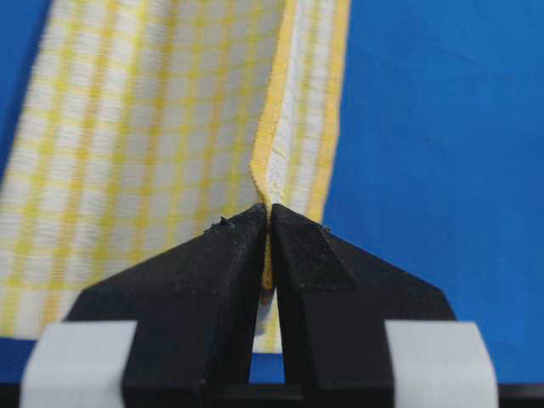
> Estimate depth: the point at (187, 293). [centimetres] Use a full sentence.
The camera sees the point at (187, 293) at a depth of 7.8 centimeters.
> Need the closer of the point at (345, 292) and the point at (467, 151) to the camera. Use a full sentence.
The nearer to the camera, of the point at (345, 292) and the point at (467, 151), is the point at (345, 292).
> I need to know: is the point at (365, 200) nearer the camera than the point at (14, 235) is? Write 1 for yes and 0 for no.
0
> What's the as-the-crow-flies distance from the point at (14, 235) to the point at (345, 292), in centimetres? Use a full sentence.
The vector from the point at (14, 235) to the point at (345, 292) has a length of 15.4 centimeters.
